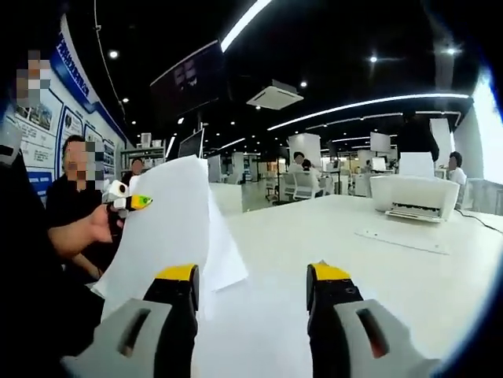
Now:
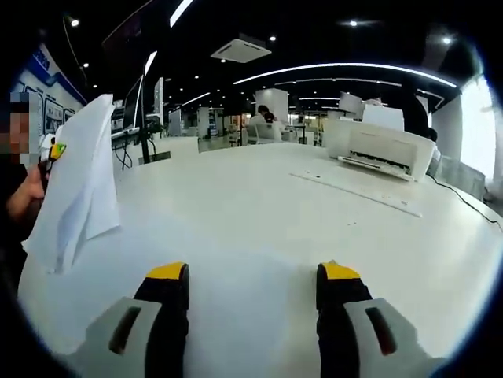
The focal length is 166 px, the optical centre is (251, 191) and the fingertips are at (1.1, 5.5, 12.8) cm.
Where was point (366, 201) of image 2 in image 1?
[410, 250]
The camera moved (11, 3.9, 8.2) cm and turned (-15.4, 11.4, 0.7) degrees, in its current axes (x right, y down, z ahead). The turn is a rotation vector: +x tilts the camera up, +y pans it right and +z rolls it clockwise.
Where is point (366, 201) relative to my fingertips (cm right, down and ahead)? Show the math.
In image 1: (410, 250)
Lens distortion: too large to triangulate
Depth by eye ≈ 23.8 cm
Right of the camera ≈ 19.9 cm
Down from the camera ≈ 1.6 cm
Offset = (right, down, depth) - fingertips = (19.9, 1.6, 23.8) - (1.1, 5.5, 12.8) = (18.8, -3.9, 11.0) cm
Between the fingers? no
